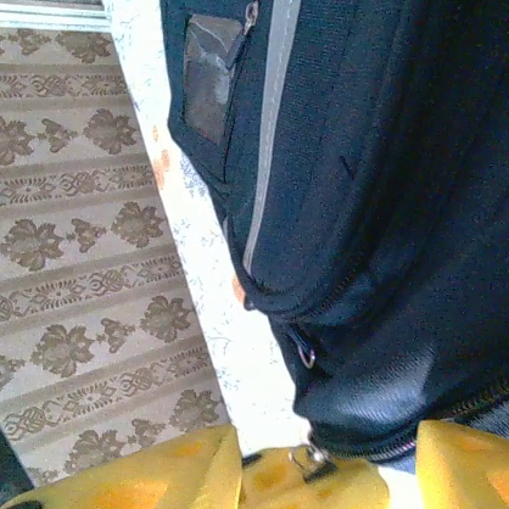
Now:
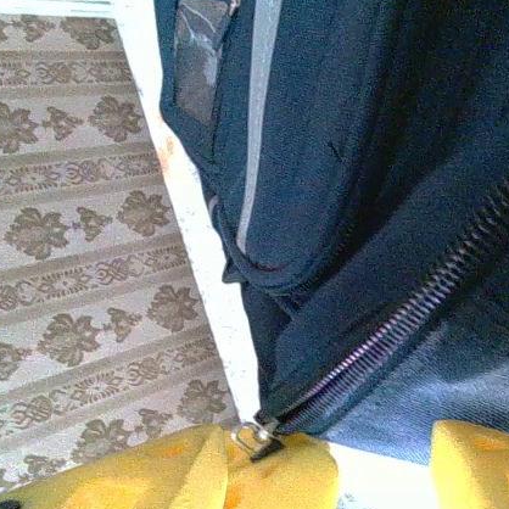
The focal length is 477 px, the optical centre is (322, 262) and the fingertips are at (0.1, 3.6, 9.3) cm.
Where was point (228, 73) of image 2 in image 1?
[241, 91]
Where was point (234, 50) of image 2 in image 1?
[247, 67]
